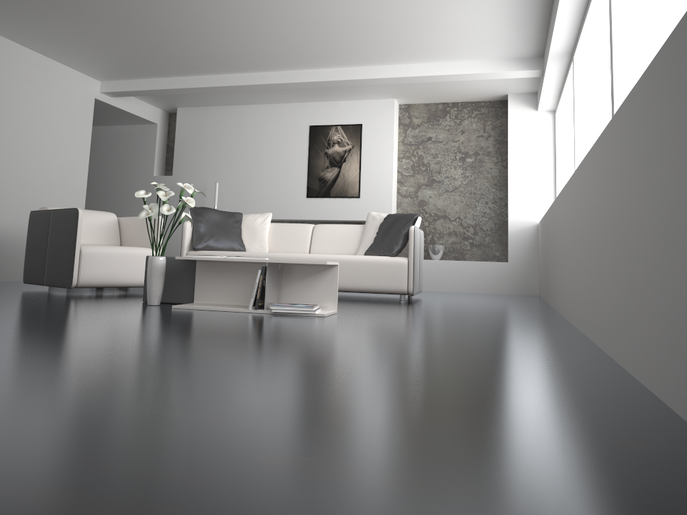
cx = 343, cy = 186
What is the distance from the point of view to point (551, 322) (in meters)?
3.52

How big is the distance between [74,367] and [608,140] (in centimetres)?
197

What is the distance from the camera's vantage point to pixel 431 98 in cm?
777

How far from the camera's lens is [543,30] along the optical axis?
5444 millimetres

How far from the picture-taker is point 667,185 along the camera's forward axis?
55.5 inches

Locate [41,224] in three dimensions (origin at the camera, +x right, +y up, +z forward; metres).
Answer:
(-2.48, -0.31, 4.85)

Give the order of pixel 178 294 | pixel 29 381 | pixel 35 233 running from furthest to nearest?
1. pixel 35 233
2. pixel 178 294
3. pixel 29 381

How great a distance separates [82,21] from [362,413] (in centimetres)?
543

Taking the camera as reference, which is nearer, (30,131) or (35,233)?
(35,233)

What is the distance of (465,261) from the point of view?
7.33 metres

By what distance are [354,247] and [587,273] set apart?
3210 mm

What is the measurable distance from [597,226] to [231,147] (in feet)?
21.4

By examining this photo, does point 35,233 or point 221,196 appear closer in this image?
point 35,233

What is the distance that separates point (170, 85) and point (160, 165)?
193cm

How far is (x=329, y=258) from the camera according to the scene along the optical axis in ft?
17.4

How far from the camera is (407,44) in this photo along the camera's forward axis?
5.91 metres

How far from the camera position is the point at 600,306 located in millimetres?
2419

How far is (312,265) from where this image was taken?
3735 millimetres

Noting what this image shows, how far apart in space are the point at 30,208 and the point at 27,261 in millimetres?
1721

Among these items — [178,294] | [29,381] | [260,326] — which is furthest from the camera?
[178,294]

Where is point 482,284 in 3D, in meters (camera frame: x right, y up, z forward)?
(1.70, -1.20, 7.25)

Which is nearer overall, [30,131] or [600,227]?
[600,227]

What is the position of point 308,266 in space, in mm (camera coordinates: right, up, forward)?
(-219, -506, 3741)
